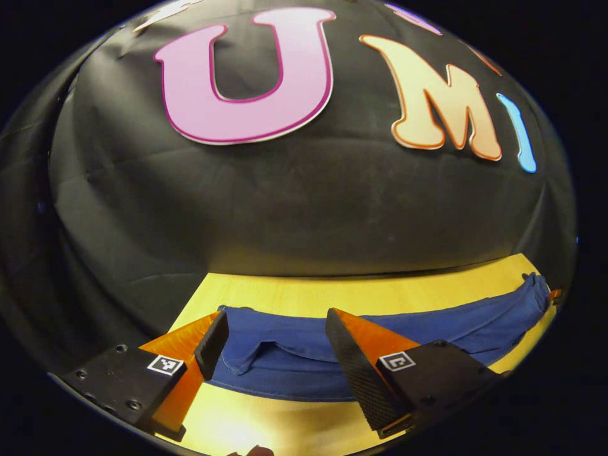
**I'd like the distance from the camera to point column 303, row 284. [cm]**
About 45.5 centimeters

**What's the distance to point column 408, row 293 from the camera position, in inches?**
About 15.6 inches

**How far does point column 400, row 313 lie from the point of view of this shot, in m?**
About 0.341 meters

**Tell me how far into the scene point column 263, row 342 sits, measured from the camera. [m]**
About 0.272 meters

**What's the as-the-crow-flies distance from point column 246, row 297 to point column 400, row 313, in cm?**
About 33.3 centimeters

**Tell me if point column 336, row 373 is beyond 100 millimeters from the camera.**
Yes

